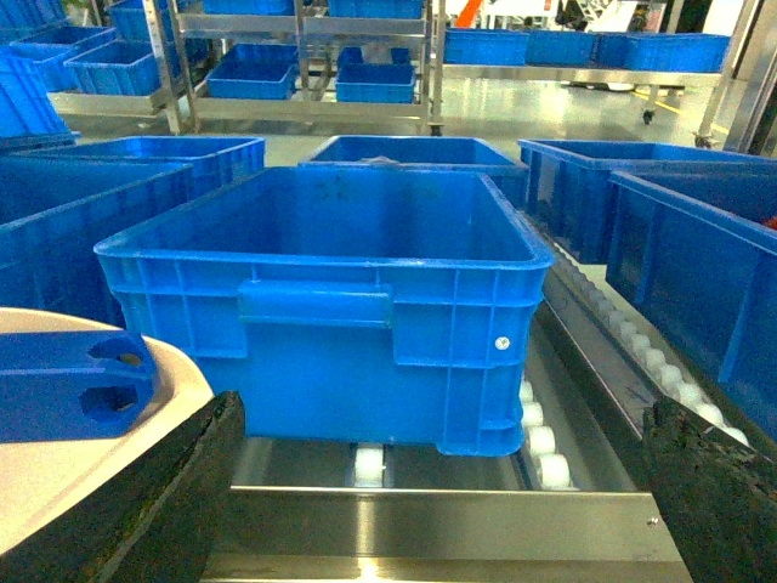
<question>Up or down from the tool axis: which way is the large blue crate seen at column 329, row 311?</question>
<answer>down</answer>
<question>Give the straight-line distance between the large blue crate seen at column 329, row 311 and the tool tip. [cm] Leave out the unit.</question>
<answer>22.4</answer>
